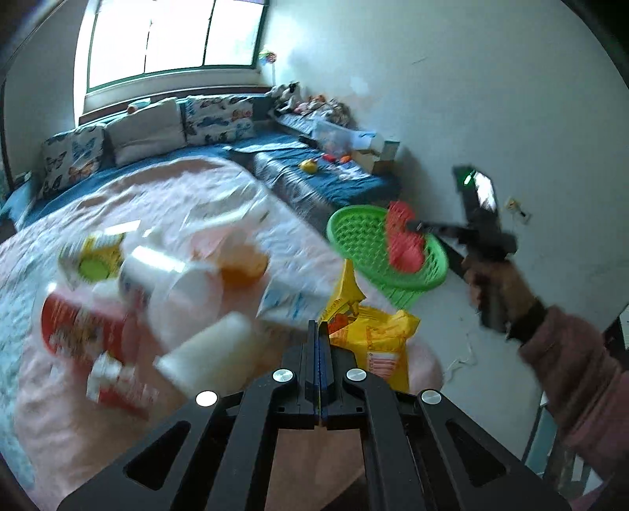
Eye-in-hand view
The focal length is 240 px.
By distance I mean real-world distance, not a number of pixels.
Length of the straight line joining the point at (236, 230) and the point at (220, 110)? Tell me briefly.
Close to 1940 millimetres.
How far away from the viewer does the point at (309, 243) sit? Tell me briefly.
I'd say 378 millimetres.
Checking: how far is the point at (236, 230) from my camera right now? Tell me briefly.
Its depth is about 255 millimetres.
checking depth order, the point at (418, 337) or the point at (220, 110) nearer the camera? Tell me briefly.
The point at (418, 337), by the look of it.
